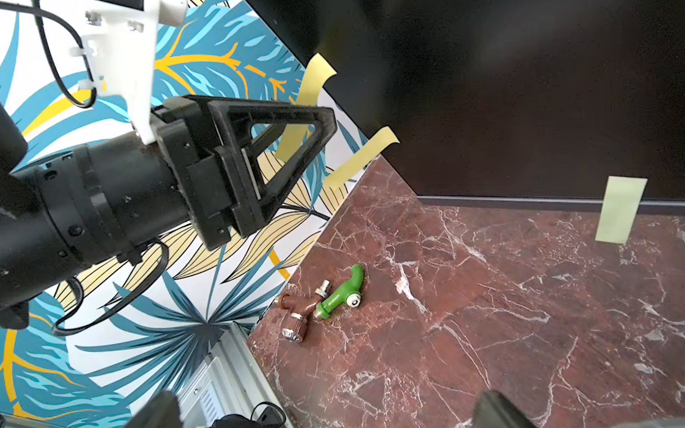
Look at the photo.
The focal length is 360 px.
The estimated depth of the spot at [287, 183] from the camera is 0.21 m.
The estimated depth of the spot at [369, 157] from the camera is 0.31 m.
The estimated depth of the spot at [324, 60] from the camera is 0.25 m.
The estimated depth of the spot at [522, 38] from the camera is 0.18 m.
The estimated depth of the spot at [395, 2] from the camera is 0.19 m.
